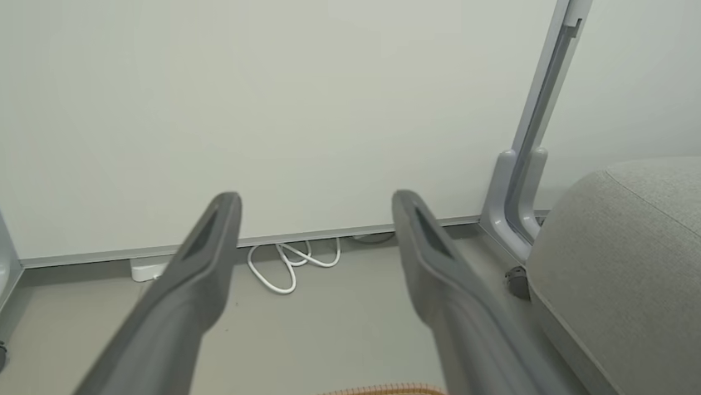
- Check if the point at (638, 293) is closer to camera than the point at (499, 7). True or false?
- True
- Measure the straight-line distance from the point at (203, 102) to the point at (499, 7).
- Around 517 mm
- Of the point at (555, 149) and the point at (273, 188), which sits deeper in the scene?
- The point at (555, 149)
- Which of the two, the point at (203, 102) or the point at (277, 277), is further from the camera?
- The point at (277, 277)
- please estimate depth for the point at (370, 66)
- Around 669 mm
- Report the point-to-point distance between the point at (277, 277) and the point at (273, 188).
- Around 192 mm
